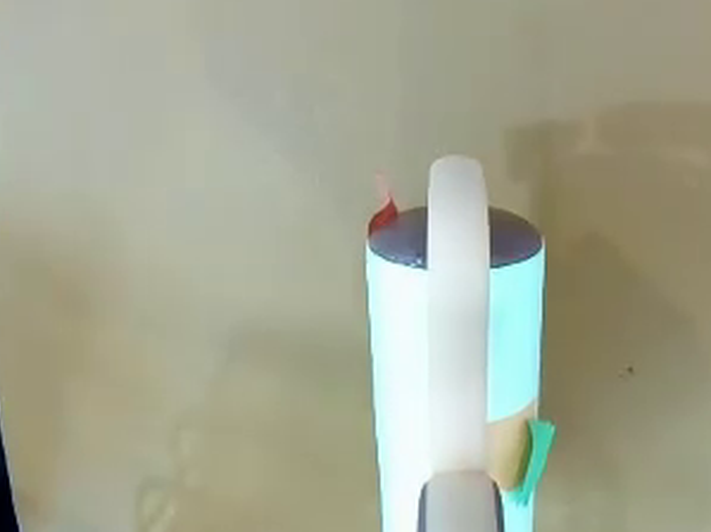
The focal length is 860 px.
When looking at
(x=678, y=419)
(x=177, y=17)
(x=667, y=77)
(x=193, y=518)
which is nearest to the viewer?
(x=667, y=77)

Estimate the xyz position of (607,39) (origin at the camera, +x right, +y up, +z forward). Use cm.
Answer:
(6.0, 5.8, 20.1)

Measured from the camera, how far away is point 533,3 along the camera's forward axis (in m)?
0.207

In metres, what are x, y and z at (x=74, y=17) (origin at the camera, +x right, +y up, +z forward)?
(-0.097, 0.086, 0.277)

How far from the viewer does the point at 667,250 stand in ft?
0.690

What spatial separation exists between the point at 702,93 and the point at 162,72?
6.42 inches

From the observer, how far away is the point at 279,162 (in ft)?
0.844

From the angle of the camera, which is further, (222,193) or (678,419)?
(222,193)

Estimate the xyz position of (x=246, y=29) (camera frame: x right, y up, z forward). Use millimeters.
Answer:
(-34, 70, 248)

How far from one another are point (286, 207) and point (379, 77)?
0.168 ft

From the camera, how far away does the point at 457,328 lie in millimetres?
154

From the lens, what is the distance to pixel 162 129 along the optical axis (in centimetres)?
27.4

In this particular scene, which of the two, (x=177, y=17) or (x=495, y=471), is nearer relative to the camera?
(x=495, y=471)

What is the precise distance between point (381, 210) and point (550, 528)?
0.111m

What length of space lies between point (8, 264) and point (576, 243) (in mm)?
226

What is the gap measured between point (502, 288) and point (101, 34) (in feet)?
0.595

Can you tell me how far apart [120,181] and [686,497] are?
21.0cm

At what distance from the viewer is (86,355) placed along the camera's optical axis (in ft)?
1.067

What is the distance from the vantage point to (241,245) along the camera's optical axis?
273 mm

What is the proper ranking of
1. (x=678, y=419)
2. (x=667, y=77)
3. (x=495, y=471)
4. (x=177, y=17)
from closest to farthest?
(x=495, y=471)
(x=667, y=77)
(x=678, y=419)
(x=177, y=17)

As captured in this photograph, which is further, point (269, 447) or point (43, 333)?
point (43, 333)

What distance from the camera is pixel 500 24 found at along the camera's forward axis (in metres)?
0.213

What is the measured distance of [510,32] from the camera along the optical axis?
0.213m
